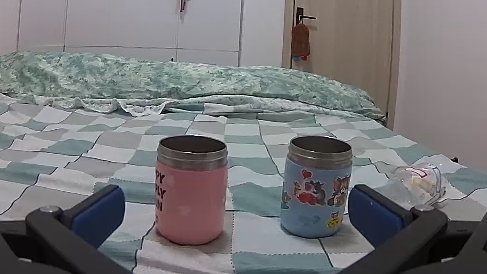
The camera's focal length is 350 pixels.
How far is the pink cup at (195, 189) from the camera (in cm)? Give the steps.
Actual size ≈ 7.9 cm
Endpoints: (155, 188), (226, 191)
Size in the image = √((226 - 155)² + (191 - 188)²) = 71 px
Depth = focal length · actual size / size in the image = 350 · 7.9 / 71 = 38.9 cm
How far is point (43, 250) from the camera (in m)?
0.08
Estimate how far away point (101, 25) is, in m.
2.34
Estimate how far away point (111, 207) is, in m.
0.12
